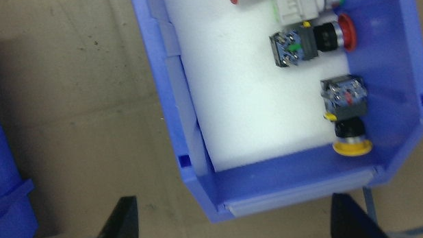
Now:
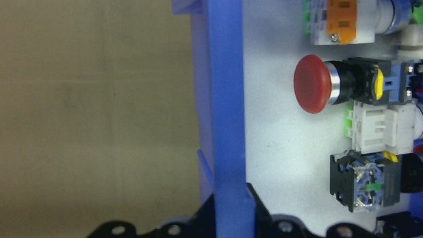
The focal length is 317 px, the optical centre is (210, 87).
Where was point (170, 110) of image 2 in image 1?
out of view
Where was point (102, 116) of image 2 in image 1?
out of view
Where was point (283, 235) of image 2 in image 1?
on the gripper
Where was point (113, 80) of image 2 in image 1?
out of view
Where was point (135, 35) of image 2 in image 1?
out of view
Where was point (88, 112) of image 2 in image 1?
out of view
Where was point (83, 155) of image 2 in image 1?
out of view
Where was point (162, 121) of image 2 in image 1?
out of view
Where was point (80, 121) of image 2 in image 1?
out of view
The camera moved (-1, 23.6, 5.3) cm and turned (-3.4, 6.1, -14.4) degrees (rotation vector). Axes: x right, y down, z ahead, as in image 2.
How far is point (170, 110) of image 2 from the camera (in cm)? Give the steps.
In image 1: out of view, so can't triangulate
Depth by eye ≈ 35.0 cm
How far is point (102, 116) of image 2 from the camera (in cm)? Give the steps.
In image 1: out of view, so can't triangulate
Depth by eye ≈ 34.5 cm
